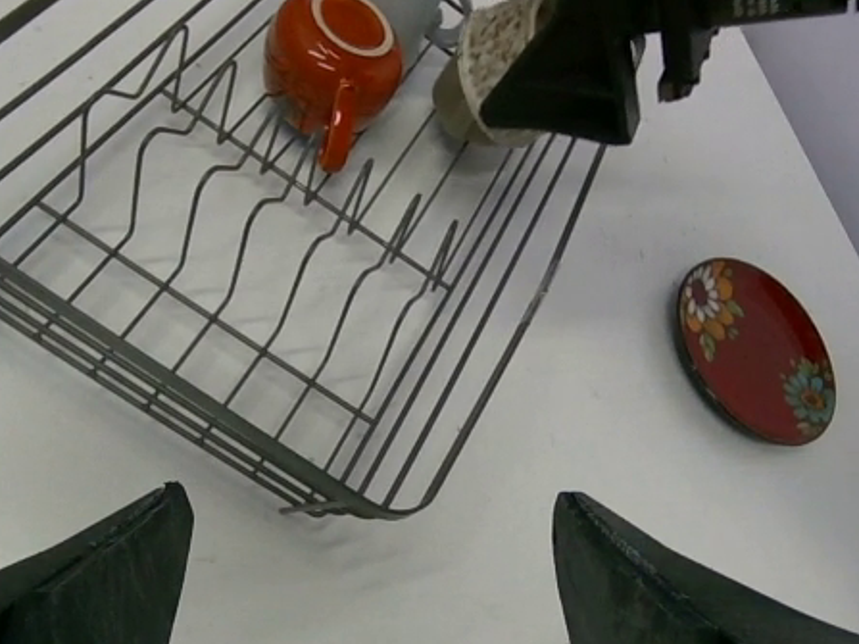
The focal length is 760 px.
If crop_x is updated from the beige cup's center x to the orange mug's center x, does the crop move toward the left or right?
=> left
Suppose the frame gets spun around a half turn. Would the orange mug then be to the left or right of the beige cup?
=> right
